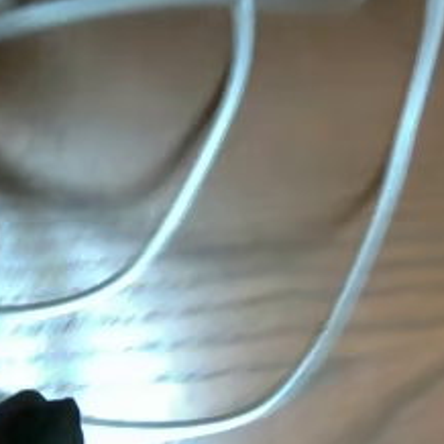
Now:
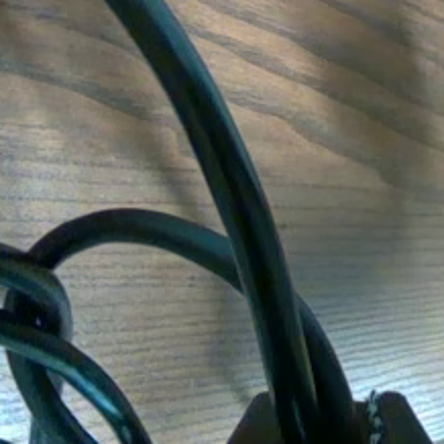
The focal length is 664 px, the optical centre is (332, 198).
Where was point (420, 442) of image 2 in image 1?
on the gripper
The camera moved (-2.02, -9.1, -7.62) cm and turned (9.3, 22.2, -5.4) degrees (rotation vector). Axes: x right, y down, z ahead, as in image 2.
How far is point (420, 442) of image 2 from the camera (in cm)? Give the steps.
In image 1: it moves with the camera, so can't triangulate
Depth ≈ 7.8 cm
